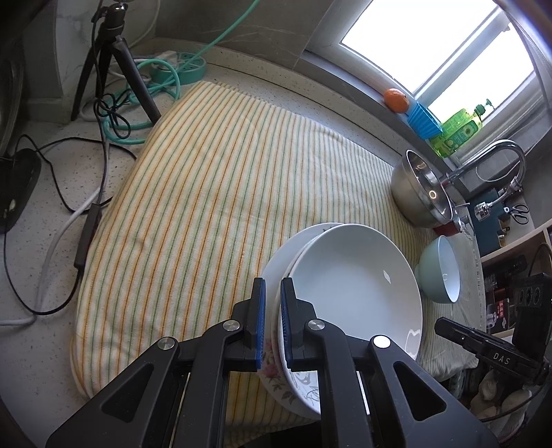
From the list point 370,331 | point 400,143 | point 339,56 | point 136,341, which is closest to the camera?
point 136,341

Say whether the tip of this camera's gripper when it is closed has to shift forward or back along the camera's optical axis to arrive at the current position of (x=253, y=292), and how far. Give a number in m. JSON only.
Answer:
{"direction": "back", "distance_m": 0.028}

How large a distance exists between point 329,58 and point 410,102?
284mm

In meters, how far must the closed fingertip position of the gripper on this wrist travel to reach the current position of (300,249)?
0.05

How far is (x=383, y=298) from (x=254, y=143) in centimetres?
23.6

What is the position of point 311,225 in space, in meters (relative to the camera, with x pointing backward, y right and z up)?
(-0.237, 0.044, 0.004)

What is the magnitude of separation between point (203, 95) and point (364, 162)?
0.29 m

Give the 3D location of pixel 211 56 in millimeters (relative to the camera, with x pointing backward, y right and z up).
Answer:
(-347, -137, 391)

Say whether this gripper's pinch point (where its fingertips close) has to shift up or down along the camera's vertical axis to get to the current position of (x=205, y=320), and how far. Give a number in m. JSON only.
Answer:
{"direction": "down", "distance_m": 0.041}

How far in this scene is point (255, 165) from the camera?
238 millimetres

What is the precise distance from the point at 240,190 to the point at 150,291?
132 millimetres

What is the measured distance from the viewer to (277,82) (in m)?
0.41

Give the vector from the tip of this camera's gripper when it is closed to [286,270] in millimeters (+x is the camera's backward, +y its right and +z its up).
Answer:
(-15, 10, 6)

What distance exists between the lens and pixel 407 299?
18.8 cm

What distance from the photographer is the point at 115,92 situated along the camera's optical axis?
242 mm

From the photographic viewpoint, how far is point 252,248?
0.20m

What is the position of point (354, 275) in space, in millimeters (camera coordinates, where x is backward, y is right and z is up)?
(-188, 79, -45)

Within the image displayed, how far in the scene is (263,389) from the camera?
15.0 cm

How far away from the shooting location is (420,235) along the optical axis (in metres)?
0.33

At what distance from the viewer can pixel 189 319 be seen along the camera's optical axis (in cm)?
15.4

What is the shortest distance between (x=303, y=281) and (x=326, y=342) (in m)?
0.09

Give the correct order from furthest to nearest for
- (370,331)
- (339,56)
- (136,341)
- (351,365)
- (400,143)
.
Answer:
(400,143) > (339,56) > (370,331) > (136,341) > (351,365)

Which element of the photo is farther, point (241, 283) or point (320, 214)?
point (320, 214)

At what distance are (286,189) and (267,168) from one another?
1.31 inches

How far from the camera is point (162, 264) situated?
0.530 feet

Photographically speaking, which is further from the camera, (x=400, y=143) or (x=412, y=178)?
(x=400, y=143)

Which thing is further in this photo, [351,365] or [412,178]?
[412,178]
